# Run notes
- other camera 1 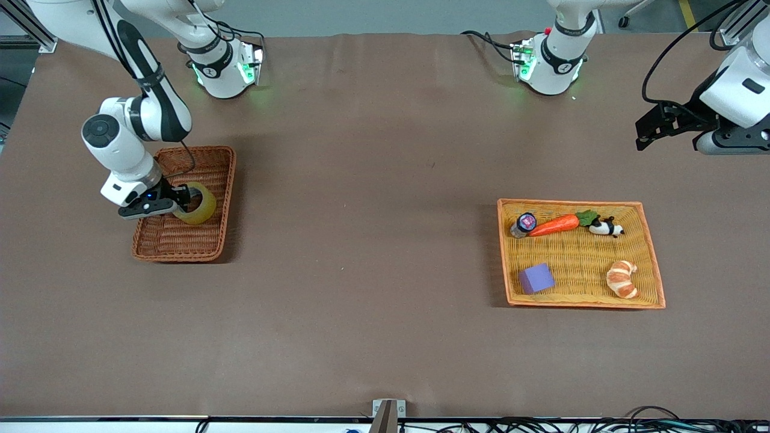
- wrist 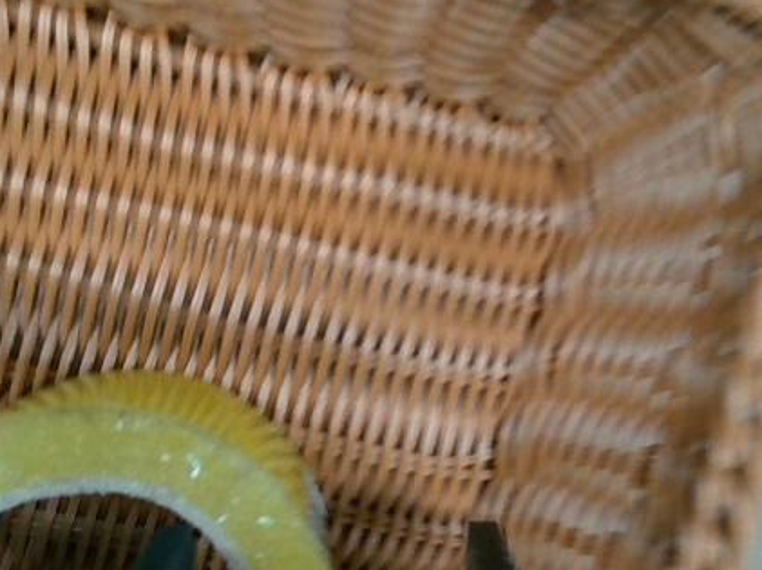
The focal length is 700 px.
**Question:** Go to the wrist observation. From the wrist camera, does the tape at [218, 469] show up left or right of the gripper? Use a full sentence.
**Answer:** Horizontally, the tape at [218, 469] is offset from the gripper to the left.

